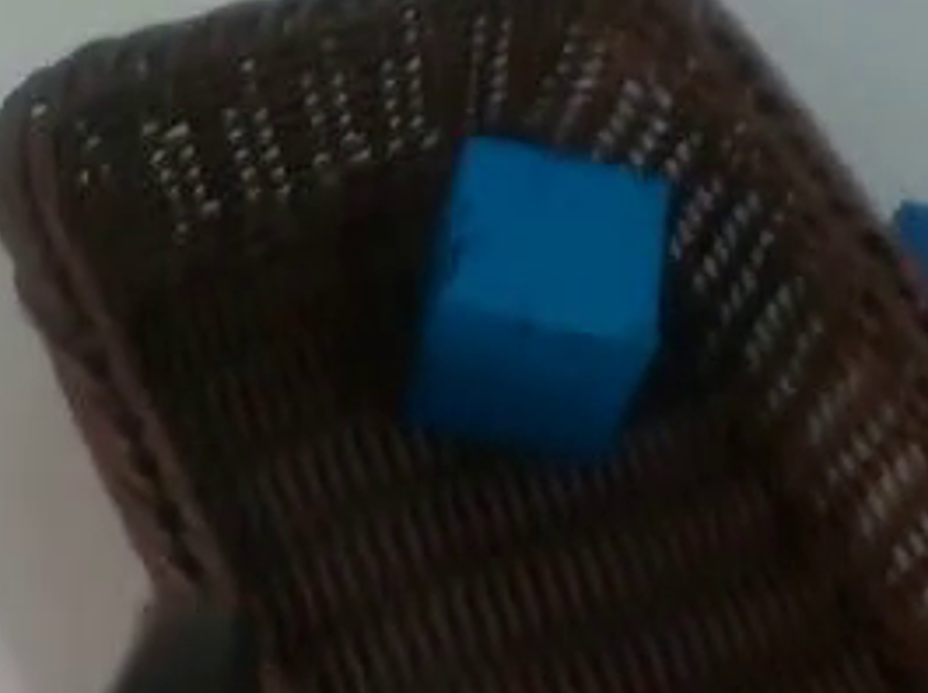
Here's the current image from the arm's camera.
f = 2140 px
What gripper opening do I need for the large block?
Approximately 5.3 centimetres.

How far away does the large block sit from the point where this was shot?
Approximately 48.0 centimetres.

